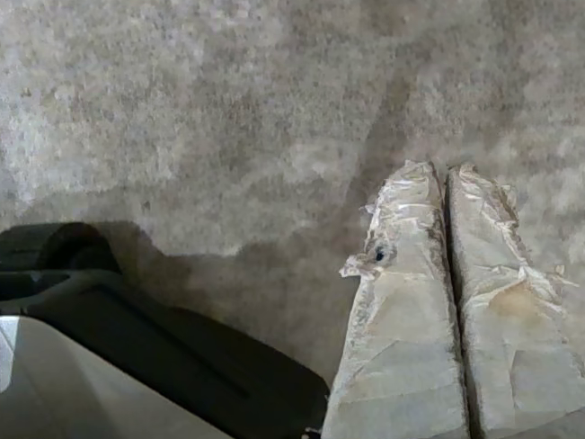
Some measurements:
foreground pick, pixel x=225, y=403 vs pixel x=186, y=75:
pixel x=225, y=403
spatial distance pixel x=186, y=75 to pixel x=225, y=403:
311 mm
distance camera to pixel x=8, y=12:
585 mm
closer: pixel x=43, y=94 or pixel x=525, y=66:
pixel x=525, y=66
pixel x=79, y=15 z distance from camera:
571 mm
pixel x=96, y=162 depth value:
605 mm
